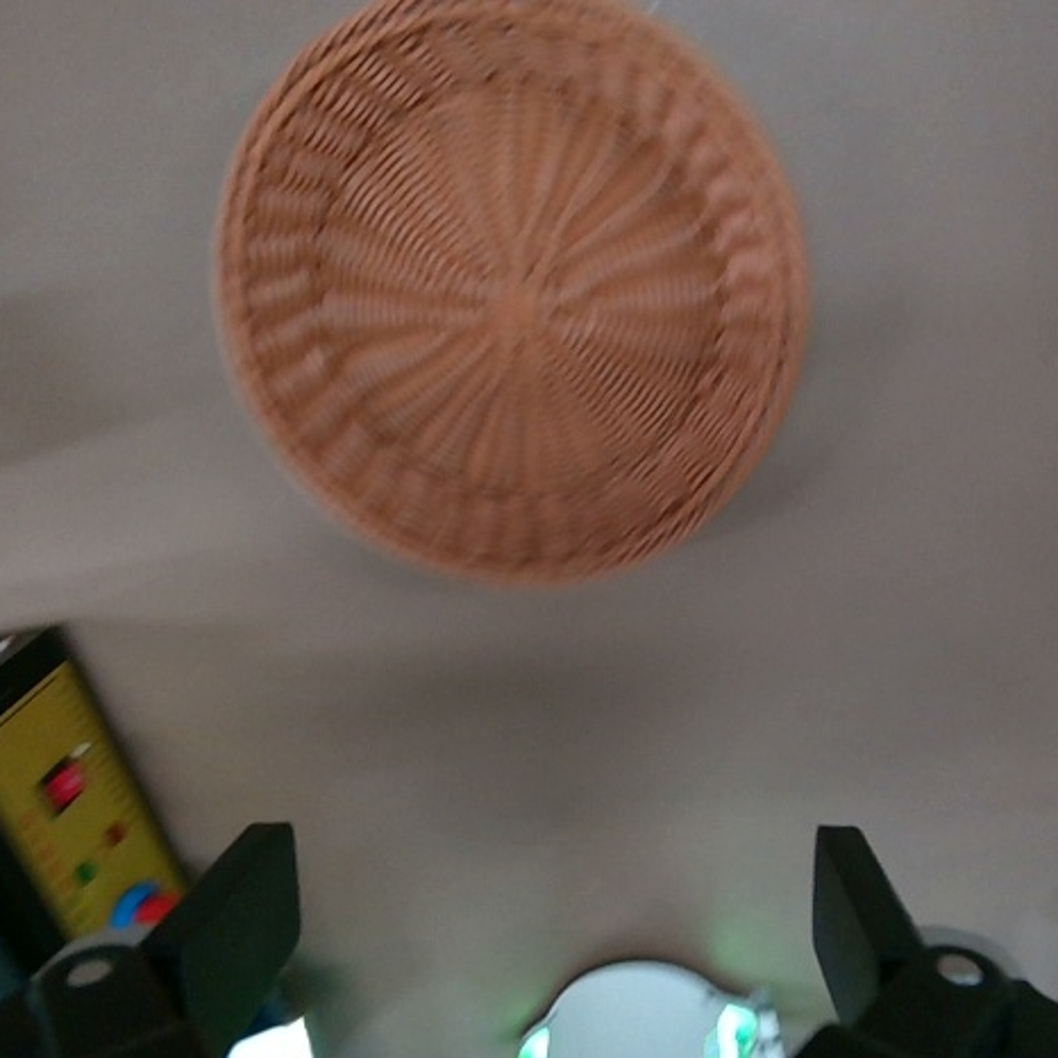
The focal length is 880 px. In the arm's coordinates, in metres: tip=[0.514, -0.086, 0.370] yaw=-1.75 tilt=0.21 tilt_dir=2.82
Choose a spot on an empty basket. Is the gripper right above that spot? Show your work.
Empty basket: at (509, 284)
Going straight down, the gripper lands at: (620, 414)
Gap right in the picture ~ -0.059 m
Gap up in the picture ~ 0.071 m
Picture right, in the arm's axes = (cos(yaw), sin(yaw)) = (cos(-1.75), sin(-1.75)) = (-0.178, -0.984)
Picture up, in the arm's axes = (-sin(yaw), cos(yaw)) = (0.984, -0.178)
Move = gap right * picture right + gap up * picture up = -0.059 * (-0.178, -0.984) + 0.071 * (0.984, -0.178) = (0.080, 0.045) m
Target = tip + move = (0.514, -0.086) + (0.080, 0.045) = (0.594, -0.041) m
Distance to move = sqrt(0.080**2 + 0.045**2) = 0.092 m
Lined up (within 0.02 m)? 0.092 >= 0.02, so no
